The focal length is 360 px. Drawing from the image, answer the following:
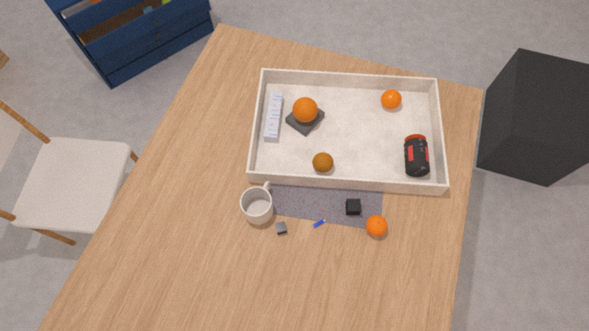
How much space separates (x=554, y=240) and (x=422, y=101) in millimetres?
1336

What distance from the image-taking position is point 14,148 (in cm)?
220.1

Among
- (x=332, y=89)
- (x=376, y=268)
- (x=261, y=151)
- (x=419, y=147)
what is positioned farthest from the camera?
(x=332, y=89)

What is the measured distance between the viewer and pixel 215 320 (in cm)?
95.9

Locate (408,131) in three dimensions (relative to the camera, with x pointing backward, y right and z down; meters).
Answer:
(-1.206, 0.386, -0.114)

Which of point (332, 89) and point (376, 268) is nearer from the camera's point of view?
point (376, 268)

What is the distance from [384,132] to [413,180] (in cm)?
19.3

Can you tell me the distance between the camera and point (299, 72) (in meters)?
1.23

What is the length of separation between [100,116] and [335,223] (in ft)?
6.26

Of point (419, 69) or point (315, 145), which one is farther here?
point (419, 69)

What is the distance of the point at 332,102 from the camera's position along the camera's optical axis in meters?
1.26

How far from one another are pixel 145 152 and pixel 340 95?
69.4 cm

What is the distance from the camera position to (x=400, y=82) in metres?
1.24

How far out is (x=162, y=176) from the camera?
1.14 metres

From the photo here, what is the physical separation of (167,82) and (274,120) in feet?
4.99

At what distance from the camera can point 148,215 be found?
1086 millimetres

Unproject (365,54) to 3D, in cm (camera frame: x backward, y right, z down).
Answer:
(-251.1, 50.2, -78.0)

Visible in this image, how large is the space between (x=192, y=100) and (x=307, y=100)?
1.407 feet

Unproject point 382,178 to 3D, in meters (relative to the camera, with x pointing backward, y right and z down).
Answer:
(-1.131, 0.280, 0.043)

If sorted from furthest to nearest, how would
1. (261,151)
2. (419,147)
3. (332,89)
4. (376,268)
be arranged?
(332,89) → (261,151) → (419,147) → (376,268)

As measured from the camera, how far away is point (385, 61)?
2.48m

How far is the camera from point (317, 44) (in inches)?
100.62

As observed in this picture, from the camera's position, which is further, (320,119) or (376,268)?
(320,119)
